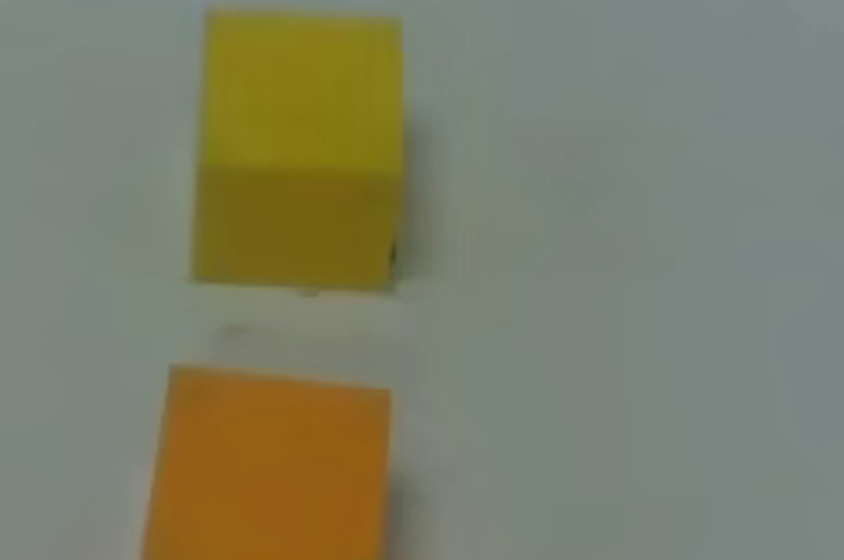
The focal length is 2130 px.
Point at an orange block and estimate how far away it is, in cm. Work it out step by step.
Position in the image: (264, 551)
Edge pixels: (151, 514), (384, 541)
Size in the image = √((384 - 151)² + (541 - 514)²) = 235 px
Real size ≈ 4.0 cm
Distance = focal length · real size / size in the image = 2130 · 4.0 / 235 = 36.3 cm
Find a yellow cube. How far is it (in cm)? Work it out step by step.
Position in the image: (302, 141)
Edge pixels: (293, 286), (310, 17)
Size in the image = √((310 - 293)² + (286 - 17)²) = 270 px
Real size ≈ 5.6 cm
Distance = focal length · real size / size in the image = 2130 · 5.6 / 270 = 44.2 cm
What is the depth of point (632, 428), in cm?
42.8
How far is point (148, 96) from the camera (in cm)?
47.4
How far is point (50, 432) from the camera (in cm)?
41.8
